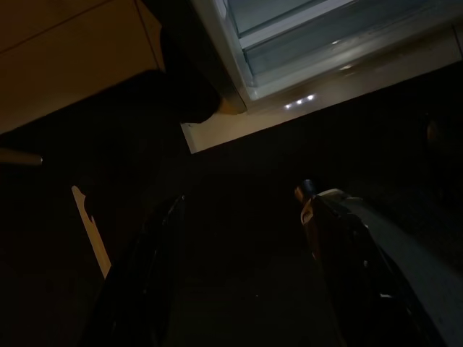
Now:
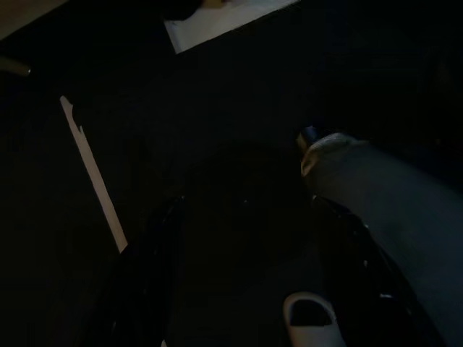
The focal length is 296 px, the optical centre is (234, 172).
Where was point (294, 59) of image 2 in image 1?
[306, 167]
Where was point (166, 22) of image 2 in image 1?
[182, 124]
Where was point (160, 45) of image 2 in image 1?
[175, 145]
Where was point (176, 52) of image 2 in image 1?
[192, 152]
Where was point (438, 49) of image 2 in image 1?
[441, 165]
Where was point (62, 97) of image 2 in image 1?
[74, 187]
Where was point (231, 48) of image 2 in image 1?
[246, 152]
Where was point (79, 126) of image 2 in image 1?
[91, 216]
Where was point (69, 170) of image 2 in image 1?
[78, 258]
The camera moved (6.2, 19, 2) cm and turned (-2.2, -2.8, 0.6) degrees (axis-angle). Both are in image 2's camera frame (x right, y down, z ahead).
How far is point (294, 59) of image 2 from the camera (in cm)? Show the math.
In image 1: (306, 167)
Lens distortion: small
Corrected for the turn = (306, 167) rotated by (2.2, 2.8, -0.6) degrees = (322, 155)
Disparity in y = 155 - 59 = 96 px
Pixels from centre = 155 - 172 = -17 px
Depth = (focal length × move down - pixels from centre × move ahead) / disparity = (296 × 19 - (-17) × 2) / 96 = (5624 - (-34)) / 96 = 5658 / 96 = 58.9 cm
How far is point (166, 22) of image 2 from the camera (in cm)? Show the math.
In image 1: (182, 124)
Lens distortion: small
Corrected for the turn = (182, 124) rotated by (2.2, 2.8, -0.6) degrees = (196, 113)
Disparity in y = 113 - 22 = 91 px
Pixels from centre = 113 - 172 = -59 px
Depth = (focal length × move down - pixels from centre × move ahead) / disparity = (296 × 19 - (-59) × 2) / 91 = (5624 - (-118)) / 91 = 5742 / 91 = 63.1 cm
